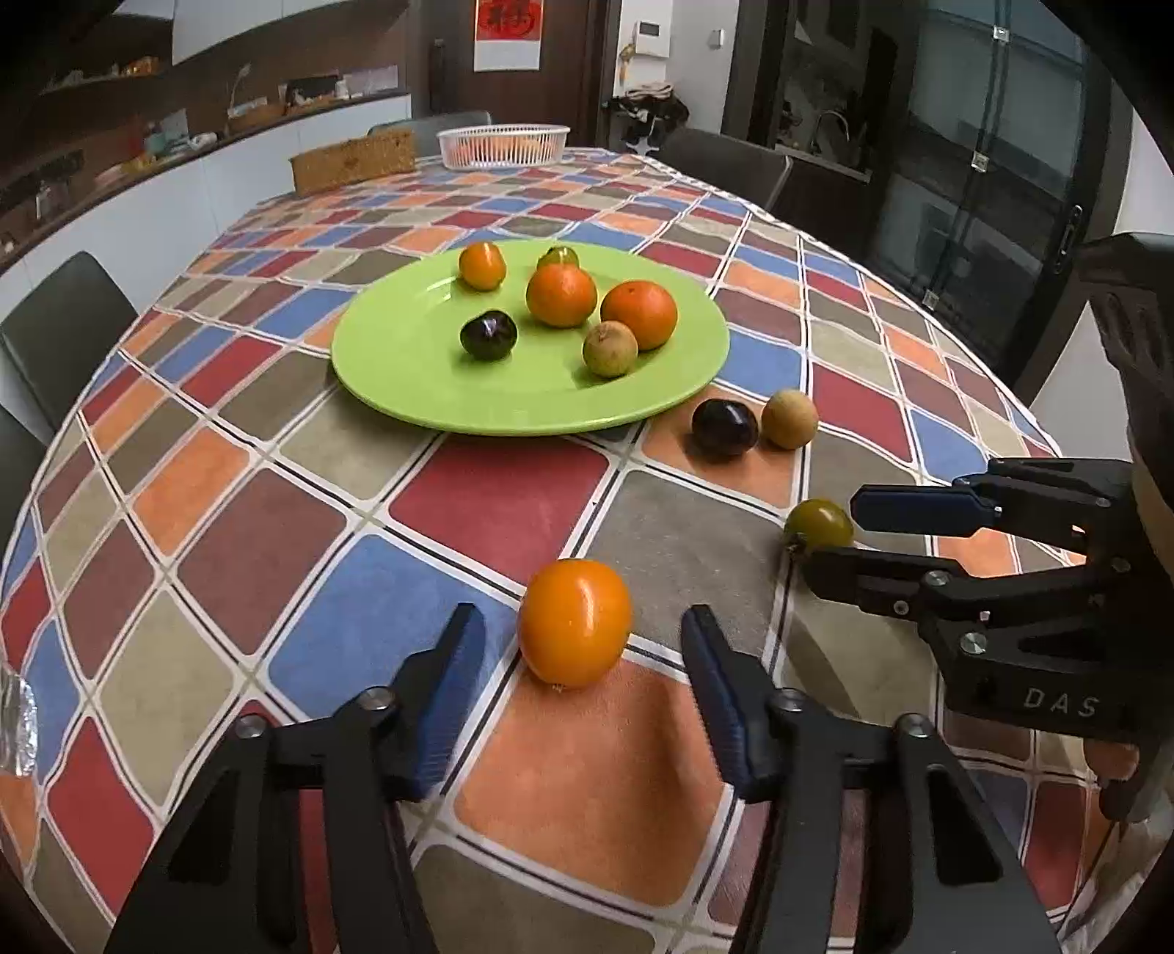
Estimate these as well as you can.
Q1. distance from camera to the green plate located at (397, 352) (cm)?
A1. approximately 21.3 cm

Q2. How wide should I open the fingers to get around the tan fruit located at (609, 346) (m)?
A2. approximately 0.026 m

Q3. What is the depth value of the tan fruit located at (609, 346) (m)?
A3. approximately 0.197 m

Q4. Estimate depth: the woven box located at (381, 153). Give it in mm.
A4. approximately 621 mm

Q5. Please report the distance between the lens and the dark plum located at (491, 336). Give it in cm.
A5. approximately 20.5 cm

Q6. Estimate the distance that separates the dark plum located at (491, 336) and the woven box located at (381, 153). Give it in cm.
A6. approximately 80.3 cm

